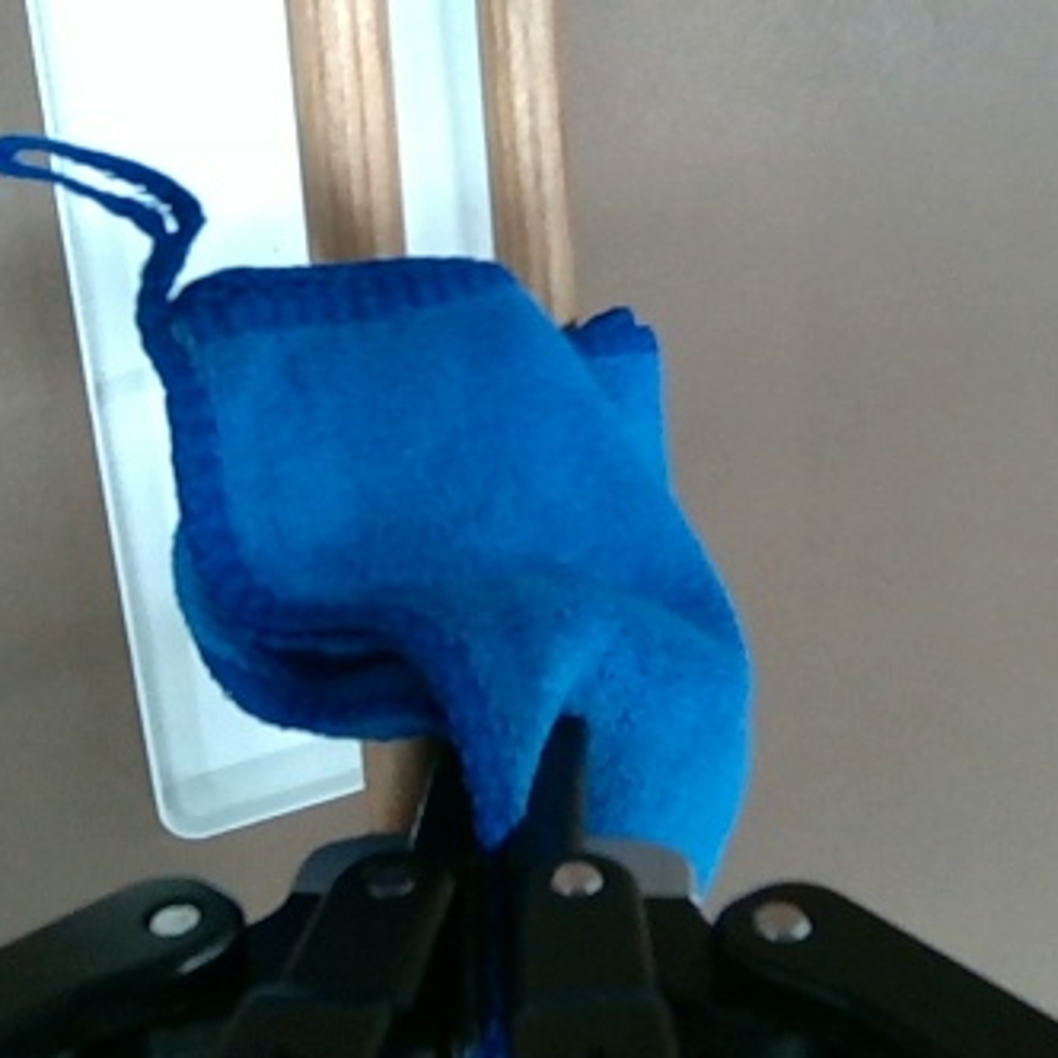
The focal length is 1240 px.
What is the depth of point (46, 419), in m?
0.294
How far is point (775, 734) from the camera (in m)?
0.404
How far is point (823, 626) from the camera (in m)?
0.407
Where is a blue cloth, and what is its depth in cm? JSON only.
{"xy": [434, 540], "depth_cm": 16.8}
